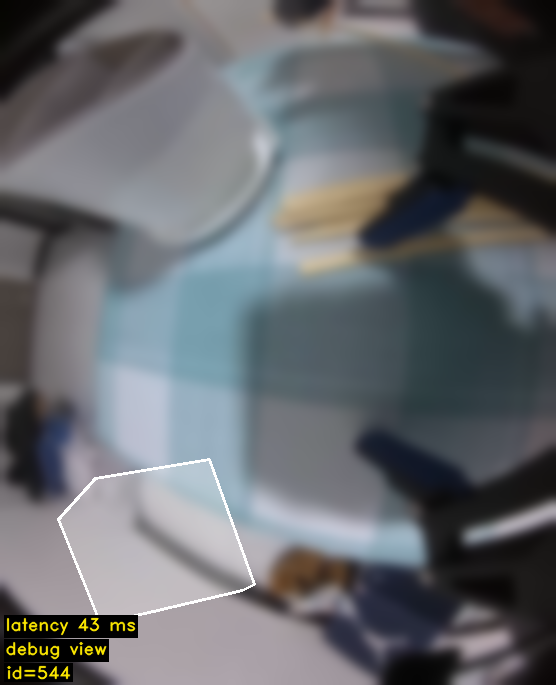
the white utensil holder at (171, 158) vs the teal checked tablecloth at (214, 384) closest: white utensil holder
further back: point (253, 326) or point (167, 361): point (167, 361)
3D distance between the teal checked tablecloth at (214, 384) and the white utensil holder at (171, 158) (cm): 12.1
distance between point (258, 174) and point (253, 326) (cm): 9.0
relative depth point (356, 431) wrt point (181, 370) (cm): -3.9
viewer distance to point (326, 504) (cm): 11.8
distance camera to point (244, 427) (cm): 13.7
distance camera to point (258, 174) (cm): 13.1
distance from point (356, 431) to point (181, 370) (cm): 11.0
